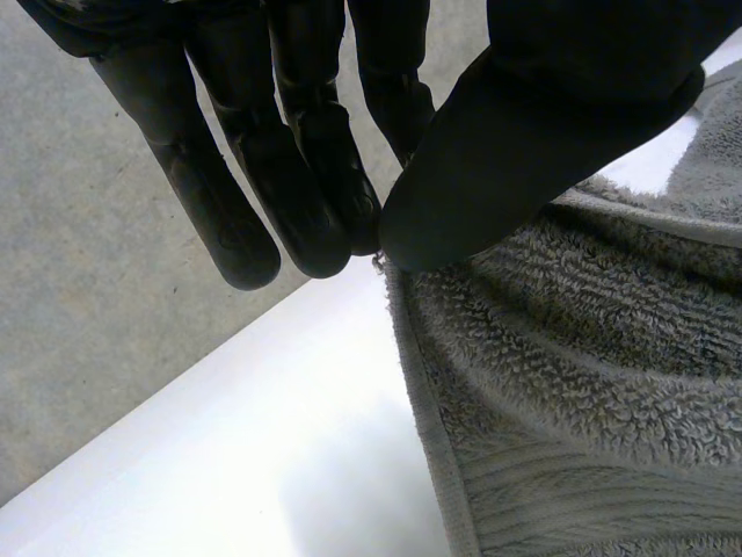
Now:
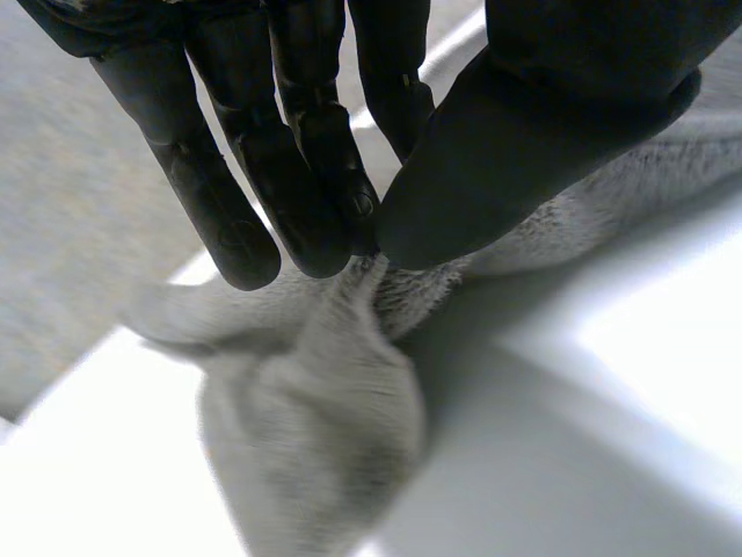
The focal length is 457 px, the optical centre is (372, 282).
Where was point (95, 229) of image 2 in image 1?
[96, 331]
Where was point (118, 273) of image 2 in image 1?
[111, 377]
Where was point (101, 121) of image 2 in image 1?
[121, 227]
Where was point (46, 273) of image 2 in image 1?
[36, 373]
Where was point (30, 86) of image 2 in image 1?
[59, 191]
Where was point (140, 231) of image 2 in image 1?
[141, 336]
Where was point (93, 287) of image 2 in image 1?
[82, 390]
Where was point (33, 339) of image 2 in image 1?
[6, 443]
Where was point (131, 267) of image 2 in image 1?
[126, 372]
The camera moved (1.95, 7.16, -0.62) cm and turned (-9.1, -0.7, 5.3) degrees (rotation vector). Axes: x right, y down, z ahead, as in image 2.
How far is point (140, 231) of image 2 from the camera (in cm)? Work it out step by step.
Match in image 1: (141, 336)
Lens distortion: small
With the camera's turn undone = (141, 336) rotated by (9.1, 0.7, -5.3) degrees = (153, 284)
Parallax in y = 284 − 231 = 53 px
Pixels from centre = 284 − 282 = 2 px
Depth = (focal length × move down − pixels from centre × move ahead) / parallax = (457 × 7.16 − 2 × (-0.62)) / 53 = (3272.12 − (-1.24)) / 53 = 3273.36 / 53 = 61.8 cm
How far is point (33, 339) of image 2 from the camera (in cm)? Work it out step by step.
Match in image 1: (6, 443)
Lens distortion: small
With the camera's turn undone = (6, 443) rotated by (9.1, 0.7, -5.3) degrees = (44, 395)
Parallax in y = 395 − 339 = 56 px
Pixels from centre = 395 − 282 = 113 px
Depth = (focal length × move down − pixels from centre × move ahead) / parallax = (457 × 7.16 − 113 × (-0.62)) / 56 = (3272.12 − (-70.06)) / 56 = 3342.18 / 56 = 59.7 cm
